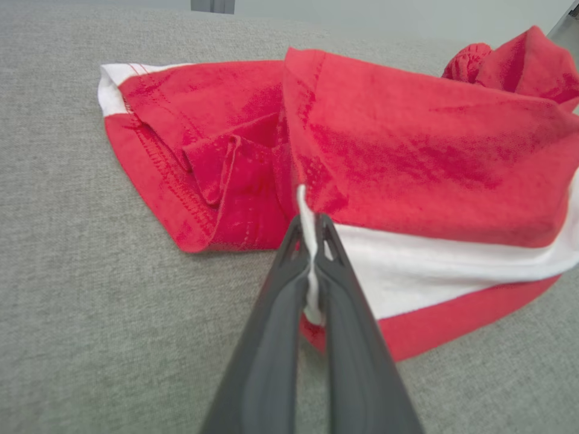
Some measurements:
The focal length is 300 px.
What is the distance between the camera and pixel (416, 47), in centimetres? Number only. 30.6
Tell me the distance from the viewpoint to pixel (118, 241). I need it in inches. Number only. 4.5
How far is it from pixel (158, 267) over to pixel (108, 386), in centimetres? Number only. 4.0
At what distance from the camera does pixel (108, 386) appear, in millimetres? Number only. 92
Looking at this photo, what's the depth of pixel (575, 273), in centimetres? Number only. 16.0
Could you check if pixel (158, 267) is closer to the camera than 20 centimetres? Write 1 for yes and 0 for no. 1
